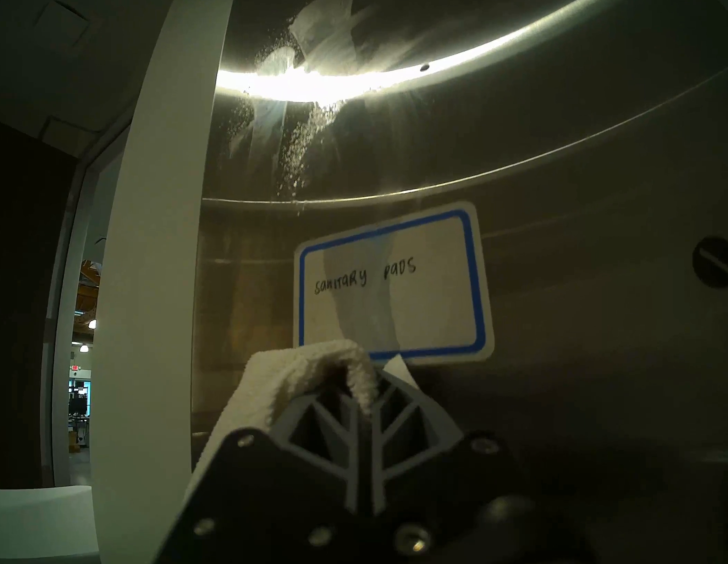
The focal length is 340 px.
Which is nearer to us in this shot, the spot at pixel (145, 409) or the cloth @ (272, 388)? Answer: cloth @ (272, 388)
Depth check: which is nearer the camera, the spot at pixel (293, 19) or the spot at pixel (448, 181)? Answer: spot at pixel (448, 181)
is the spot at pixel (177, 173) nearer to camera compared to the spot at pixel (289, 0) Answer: no
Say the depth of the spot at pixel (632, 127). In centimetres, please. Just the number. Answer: 9.9
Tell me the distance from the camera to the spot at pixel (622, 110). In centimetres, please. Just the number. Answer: 10.2
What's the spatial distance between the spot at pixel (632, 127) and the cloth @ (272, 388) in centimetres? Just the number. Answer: 14.4
